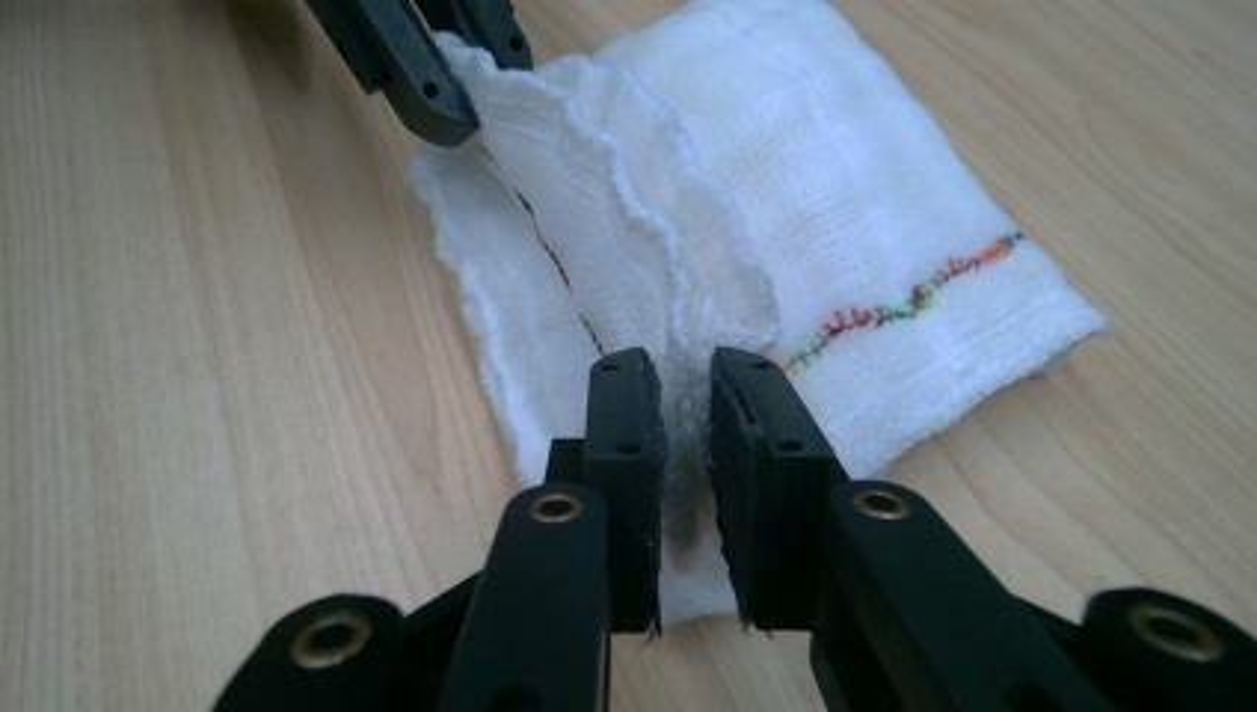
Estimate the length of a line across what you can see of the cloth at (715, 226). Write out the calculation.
Real size ≈ 12.9 cm
Endpoints: (491, 399), (902, 83)
Apparent size = sqrt((902 - 491)^2 + (399 - 83)^2) = 518 px
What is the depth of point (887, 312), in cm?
13.8
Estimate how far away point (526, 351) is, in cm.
14.3
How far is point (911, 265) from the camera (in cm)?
14.1
